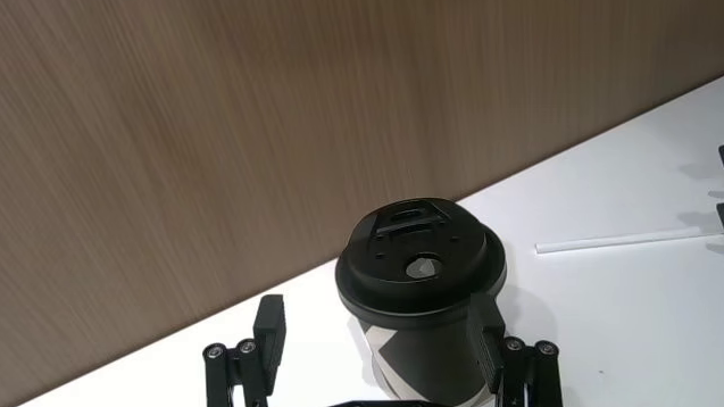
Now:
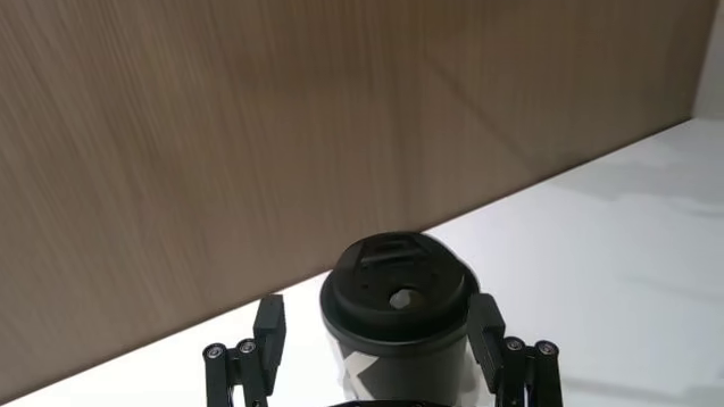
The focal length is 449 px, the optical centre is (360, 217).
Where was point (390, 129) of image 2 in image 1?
[409, 97]
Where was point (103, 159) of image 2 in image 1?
[118, 147]
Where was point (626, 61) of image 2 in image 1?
[671, 4]
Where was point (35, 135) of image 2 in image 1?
[50, 127]
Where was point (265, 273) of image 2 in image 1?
[292, 253]
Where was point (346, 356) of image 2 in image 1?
[365, 331]
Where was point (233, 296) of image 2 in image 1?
[261, 278]
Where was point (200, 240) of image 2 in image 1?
[222, 224]
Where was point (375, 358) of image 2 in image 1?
[394, 332]
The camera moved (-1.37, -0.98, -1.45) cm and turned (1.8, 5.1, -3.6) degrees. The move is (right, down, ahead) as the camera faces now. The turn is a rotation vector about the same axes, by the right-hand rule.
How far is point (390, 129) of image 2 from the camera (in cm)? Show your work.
Match in image 1: (409, 97)
Lens distortion: small
With the camera's turn undone = (409, 97) rotated by (-1.8, -5.1, 3.6) degrees = (376, 115)
Disparity in x = 376 - 390 = -14 px
Pixels from centre = 376 - 360 = 16 px
Depth = (focal length × move right - pixels from centre × move ahead) / disparity = (449 × (-1.37) - 16 × (-1.45)) / (-14) = (-615.13 - (-23.2)) / (-14) = -591.93 / (-14) = 42.3 cm
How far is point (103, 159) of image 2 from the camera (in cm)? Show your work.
Match in image 1: (118, 147)
Lens distortion: small
With the camera's turn undone = (118, 147) rotated by (-1.8, -5.1, 3.6) degrees = (70, 141)
Disparity in x = 70 - 103 = -33 px
Pixels from centre = 70 - 360 = -290 px
Depth = (focal length × move right - pixels from centre × move ahead) / disparity = (449 × (-1.37) - (-290) × (-1.45)) / (-33) = (-615.13 - 420.5) / (-33) = -1035.63 / (-33) = 31.4 cm
